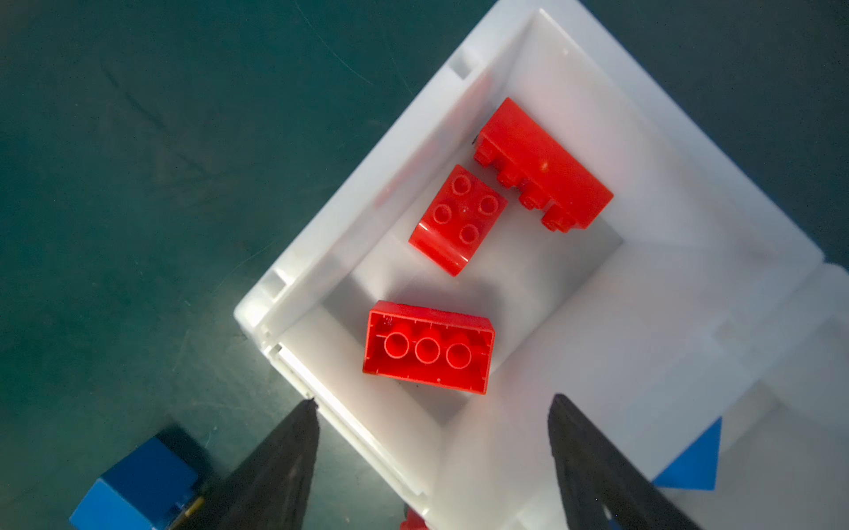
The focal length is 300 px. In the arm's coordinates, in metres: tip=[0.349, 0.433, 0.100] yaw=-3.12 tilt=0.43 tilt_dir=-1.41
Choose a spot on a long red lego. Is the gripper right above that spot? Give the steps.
Long red lego: pixel (429, 346)
Where the gripper would land: (429, 350)
Offset right in the image ≈ 0.000 m
Offset up in the image ≈ 0.001 m
Image right, in the arm's axes = (cos(yaw), sin(yaw)) = (cos(-3.12), sin(-3.12)) = (-1.000, -0.022)
Image up, in the arm's axes = (-sin(yaw), cos(yaw)) = (0.022, -1.000)
Move = offset right * image right + offset up * image up = 0.000 * (-1.000, -0.022) + 0.001 * (0.022, -1.000) = (0.000, -0.001) m
Goal = tip + move = (0.349, 0.433) + (0.000, -0.001) = (0.349, 0.432) m
Length of the move = sqrt(0.000^2 + (-0.001)^2) = 0.001 m
Lined up (within 0.02 m)? 0.001 < 0.02, so yes
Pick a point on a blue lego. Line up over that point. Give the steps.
Blue lego: pixel (139, 495)
Where the gripper would land: (429, 350)
Offset right in the image ≈ -0.163 m
Offset up in the image ≈ -0.083 m
Image right, in the arm's axes = (cos(yaw), sin(yaw)) = (cos(-3.12), sin(-3.12)) = (-1.000, -0.022)
Image up, in the arm's axes = (-sin(yaw), cos(yaw)) = (0.022, -1.000)
Move = offset right * image right + offset up * image up = -0.163 * (-1.000, -0.022) + (-0.083) * (0.022, -1.000) = (0.161, 0.087) m
Goal = tip + move = (0.349, 0.433) + (0.161, 0.087) = (0.510, 0.520) m
Length of the move = sqrt(0.161^2 + 0.087^2) = 0.183 m
Lined up before moving (within 0.02 m)? 0.183 >= 0.02, so no
